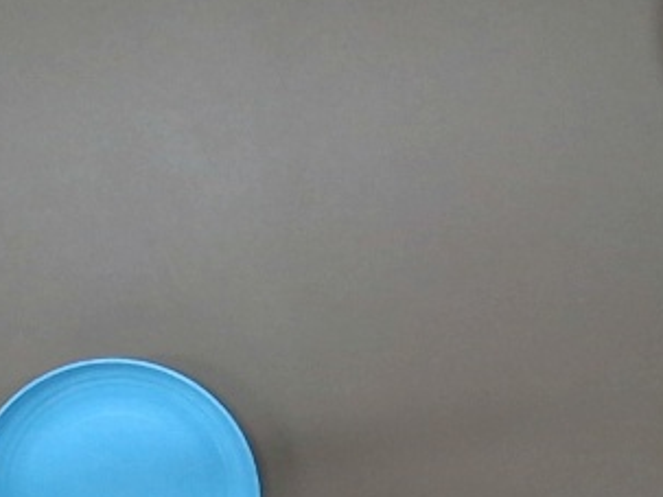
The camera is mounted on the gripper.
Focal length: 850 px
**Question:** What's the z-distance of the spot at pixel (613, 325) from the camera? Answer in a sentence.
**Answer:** The spot at pixel (613, 325) appears at a camera distance of 62.4 cm.

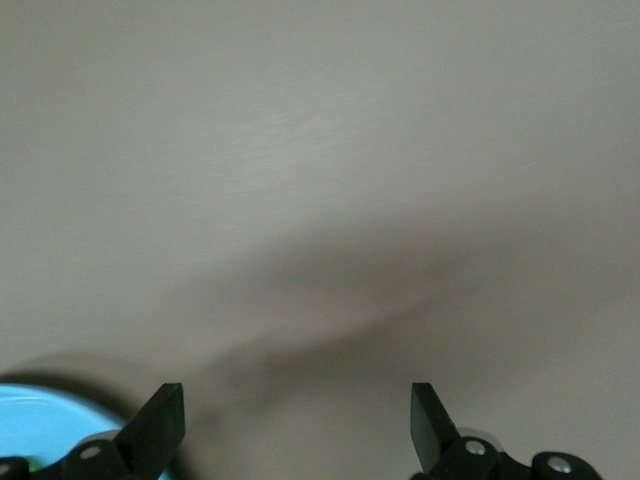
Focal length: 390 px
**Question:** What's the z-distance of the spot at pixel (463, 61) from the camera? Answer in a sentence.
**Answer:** The spot at pixel (463, 61) appears at a camera distance of 20.7 cm.

